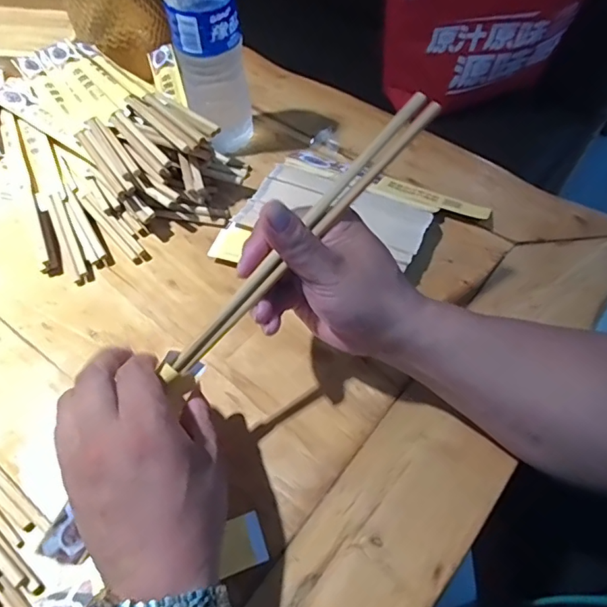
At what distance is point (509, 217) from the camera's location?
18.98 inches

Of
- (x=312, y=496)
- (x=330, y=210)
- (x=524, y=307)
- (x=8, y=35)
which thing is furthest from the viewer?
(x=8, y=35)

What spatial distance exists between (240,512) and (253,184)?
30.5 centimetres

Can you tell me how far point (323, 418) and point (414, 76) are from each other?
79.8cm

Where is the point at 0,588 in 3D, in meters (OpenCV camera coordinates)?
(-0.188, 0.176, 0.315)

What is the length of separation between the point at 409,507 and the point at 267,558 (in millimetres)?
99

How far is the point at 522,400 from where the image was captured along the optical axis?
318mm

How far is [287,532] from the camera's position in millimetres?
337

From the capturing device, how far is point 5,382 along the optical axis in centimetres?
39.2

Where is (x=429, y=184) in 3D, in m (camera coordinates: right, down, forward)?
(0.125, -0.119, 0.503)

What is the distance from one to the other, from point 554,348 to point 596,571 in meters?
0.308

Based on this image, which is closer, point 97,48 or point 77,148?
point 77,148

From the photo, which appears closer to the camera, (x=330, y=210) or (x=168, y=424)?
(x=168, y=424)

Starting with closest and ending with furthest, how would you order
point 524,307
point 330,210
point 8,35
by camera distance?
point 330,210 < point 524,307 < point 8,35

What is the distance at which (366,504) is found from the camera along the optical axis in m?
0.345

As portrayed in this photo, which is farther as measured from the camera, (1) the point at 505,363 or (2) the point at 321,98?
(2) the point at 321,98

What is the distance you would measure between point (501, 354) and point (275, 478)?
0.171 m

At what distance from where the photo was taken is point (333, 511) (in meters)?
0.343

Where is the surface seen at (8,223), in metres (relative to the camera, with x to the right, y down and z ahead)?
(-0.290, -0.078, 0.482)

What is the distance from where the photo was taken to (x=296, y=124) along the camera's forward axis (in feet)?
1.815

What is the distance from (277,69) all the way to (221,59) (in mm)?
191

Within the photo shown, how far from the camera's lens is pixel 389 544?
0.333 m

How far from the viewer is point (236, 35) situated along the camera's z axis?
0.423 m
